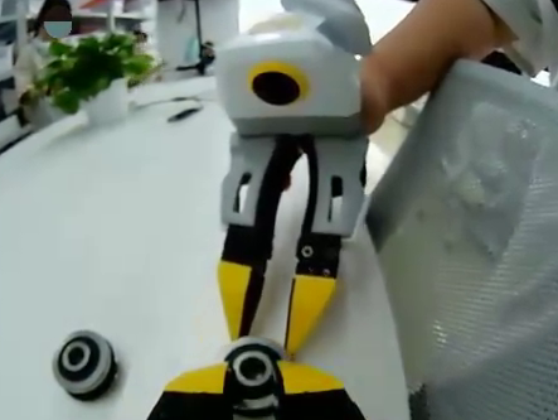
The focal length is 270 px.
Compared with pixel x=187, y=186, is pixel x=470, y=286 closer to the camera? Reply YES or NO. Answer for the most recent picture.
YES

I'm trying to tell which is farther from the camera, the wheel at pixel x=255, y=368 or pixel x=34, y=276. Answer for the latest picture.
pixel x=34, y=276

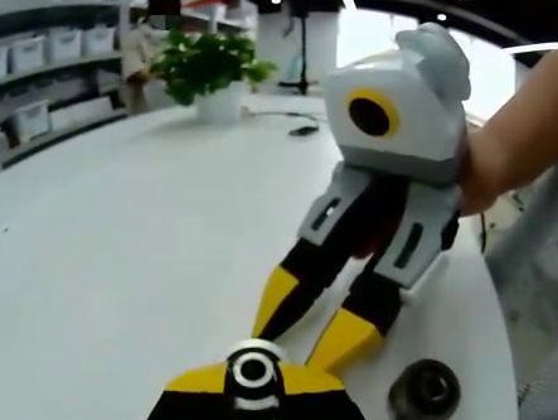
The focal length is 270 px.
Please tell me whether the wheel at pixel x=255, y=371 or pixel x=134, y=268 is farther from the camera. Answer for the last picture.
pixel x=134, y=268

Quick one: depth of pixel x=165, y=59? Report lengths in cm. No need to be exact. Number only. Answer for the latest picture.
62

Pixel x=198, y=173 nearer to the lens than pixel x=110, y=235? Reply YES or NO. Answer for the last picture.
NO

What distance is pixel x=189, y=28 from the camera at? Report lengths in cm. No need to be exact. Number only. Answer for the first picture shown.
357

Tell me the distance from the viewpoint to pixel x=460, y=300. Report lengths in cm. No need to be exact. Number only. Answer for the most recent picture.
18

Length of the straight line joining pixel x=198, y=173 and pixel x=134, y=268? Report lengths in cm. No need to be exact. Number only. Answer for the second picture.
22

